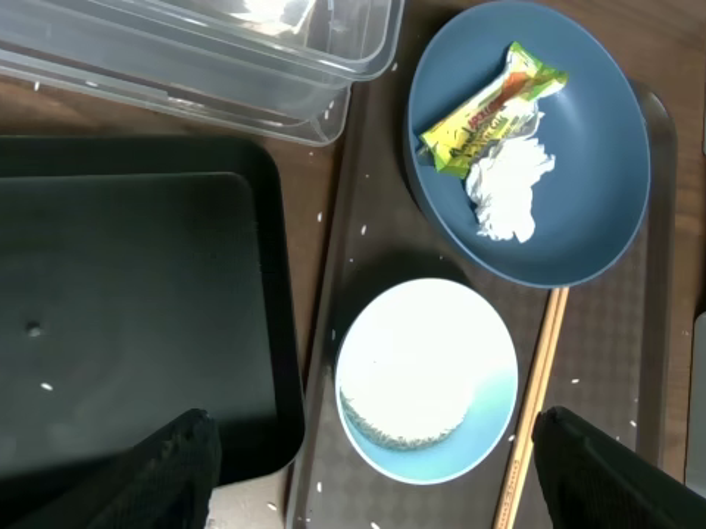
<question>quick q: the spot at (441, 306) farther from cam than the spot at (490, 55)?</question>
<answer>no</answer>
